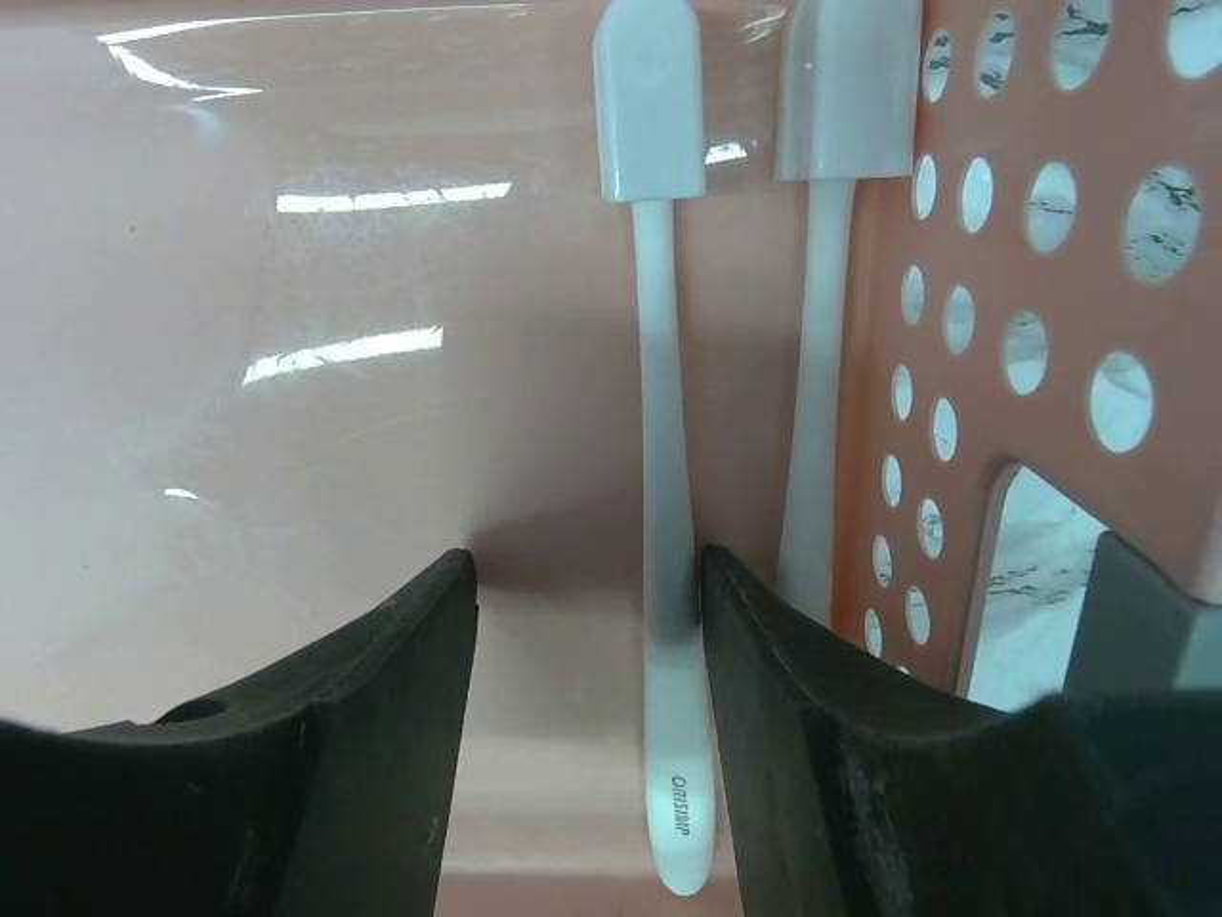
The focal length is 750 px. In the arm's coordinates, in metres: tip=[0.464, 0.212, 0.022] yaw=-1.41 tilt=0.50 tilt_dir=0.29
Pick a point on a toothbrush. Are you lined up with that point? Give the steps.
Toothbrush: pixel (646, 39)
Spot straight below the gripper: (588, 558)
Offset right in the picture: about 0.014 m
Offset up in the picture: about 0.090 m
Picture right, in the arm's axes = (cos(yaw), sin(yaw)) = (cos(-1.41), sin(-1.41)) = (0.160, -0.987)
Picture up, in the arm's axes = (-sin(yaw), cos(yaw)) = (0.987, 0.160)
Move = offset right * picture right + offset up * picture up = 0.014 * (0.160, -0.987) + 0.090 * (0.987, 0.160) = (0.091, 0.001) m
Goal = tip + move = (0.464, 0.212) + (0.091, 0.001) = (0.555, 0.213) m
Distance to move = sqrt(0.091^2 + 0.001^2) = 0.091 m
Lined up (within 0.02 m)? 0.091 >= 0.02, so no
